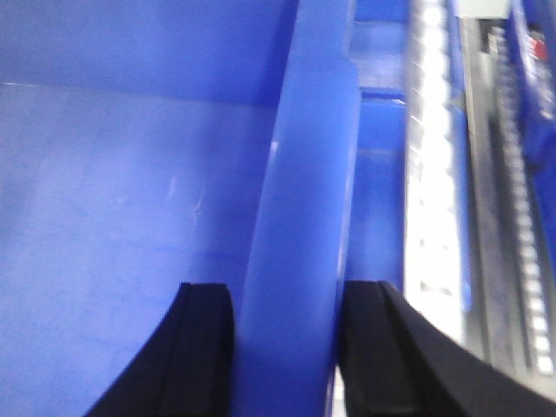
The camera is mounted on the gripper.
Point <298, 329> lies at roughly 9.4 cm from the camera.
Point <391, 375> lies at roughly 7.7 cm from the camera.
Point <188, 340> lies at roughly 8.5 cm from the camera.
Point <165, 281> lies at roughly 26.5 cm from the camera.
